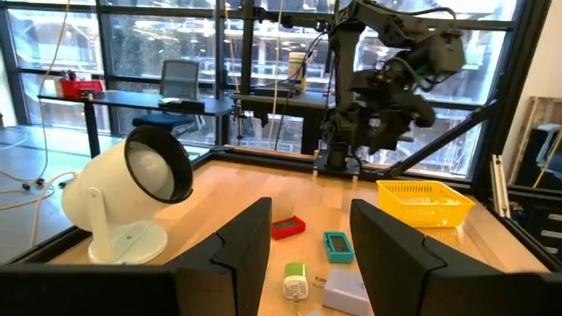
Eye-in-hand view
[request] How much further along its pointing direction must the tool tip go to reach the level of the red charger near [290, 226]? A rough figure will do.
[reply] 325 millimetres
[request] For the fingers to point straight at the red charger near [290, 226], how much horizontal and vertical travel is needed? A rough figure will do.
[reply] 0 millimetres to the left / 218 millimetres down
